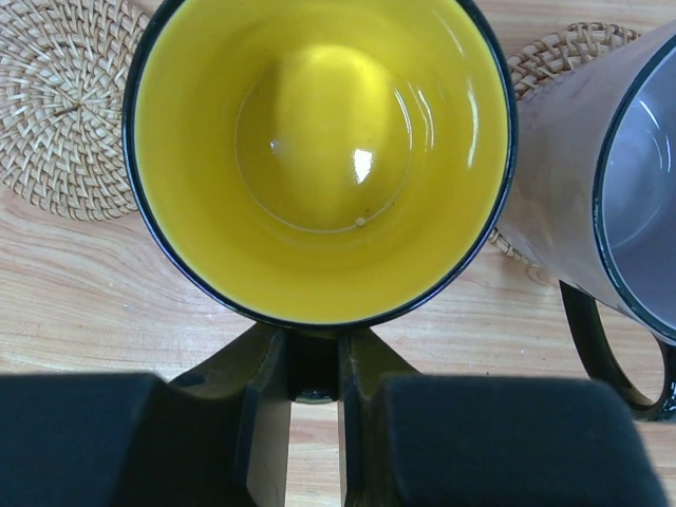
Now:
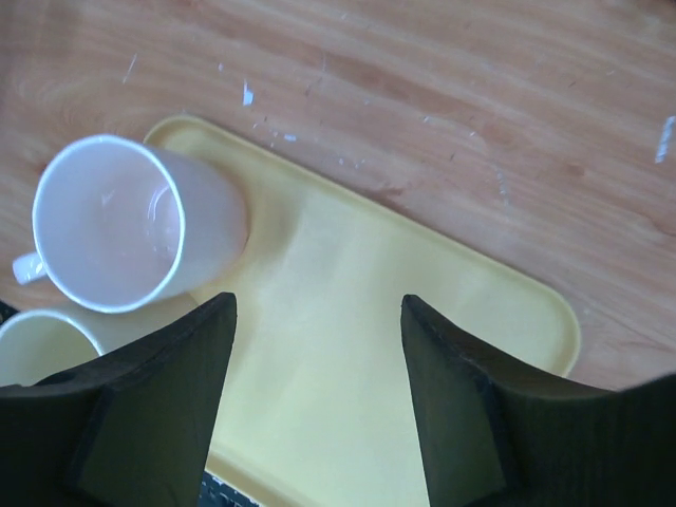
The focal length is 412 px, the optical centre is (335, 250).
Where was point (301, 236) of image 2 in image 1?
out of view
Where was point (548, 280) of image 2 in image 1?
out of view
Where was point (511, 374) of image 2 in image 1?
on the gripper
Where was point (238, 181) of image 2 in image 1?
out of view
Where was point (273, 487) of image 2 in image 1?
out of view
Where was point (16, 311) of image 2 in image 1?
out of view
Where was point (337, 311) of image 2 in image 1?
out of view
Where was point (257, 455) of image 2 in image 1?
out of view
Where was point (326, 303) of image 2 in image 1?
out of view
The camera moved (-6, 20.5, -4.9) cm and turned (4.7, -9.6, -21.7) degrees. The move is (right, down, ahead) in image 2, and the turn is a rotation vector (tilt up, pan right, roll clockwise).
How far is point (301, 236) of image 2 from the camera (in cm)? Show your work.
In image 1: out of view, so can't triangulate
Depth by eye ~ 27.5 cm
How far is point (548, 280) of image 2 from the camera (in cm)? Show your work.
In image 1: out of view, so can't triangulate
Depth by eye ~ 24.7 cm
